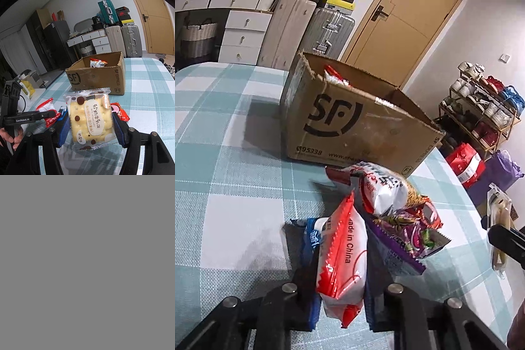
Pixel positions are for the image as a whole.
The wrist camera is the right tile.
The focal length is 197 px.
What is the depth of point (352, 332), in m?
0.140
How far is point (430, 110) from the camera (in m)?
2.010
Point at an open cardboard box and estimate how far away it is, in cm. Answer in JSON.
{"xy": [348, 127], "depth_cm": 20.6}
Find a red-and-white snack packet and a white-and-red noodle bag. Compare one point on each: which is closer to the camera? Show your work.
Red-and-white snack packet: pixel (343, 255), depth ~ 8.7 cm
White-and-red noodle bag: pixel (380, 188), depth ~ 18.1 cm
Depths: 8.7 < 18.1
Closer to the camera: red-and-white snack packet
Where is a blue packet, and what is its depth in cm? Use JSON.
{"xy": [311, 238], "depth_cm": 15.2}
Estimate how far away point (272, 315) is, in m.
0.061
